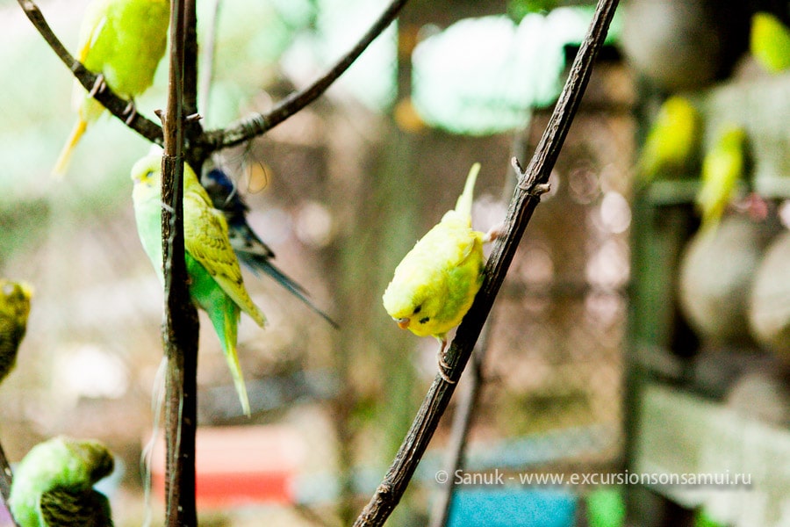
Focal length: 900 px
Between the perched parakeet at (200,256) and the blue budgerigar at (248,236), what's closest to the camera? Answer: The perched parakeet
Need depth of the spot at (462,299) from the camera. Answer in centimeters. Answer: 51.9 cm
How far is the spot at (228,299) from me, looking through this camera, in centimeters? Answer: 56.4 cm
What's the camera's distance to the spot at (114,66), in centimeters? Answer: 57.9 cm
Give me the depth of the spot at (224,136). Answer in centimeters. Answer: 55.2 cm
If I drew a straight line from the perched parakeet at (200,256) to the blue budgerigar at (248,236), how long would it be, in centimeters? Answer: 8.4 cm
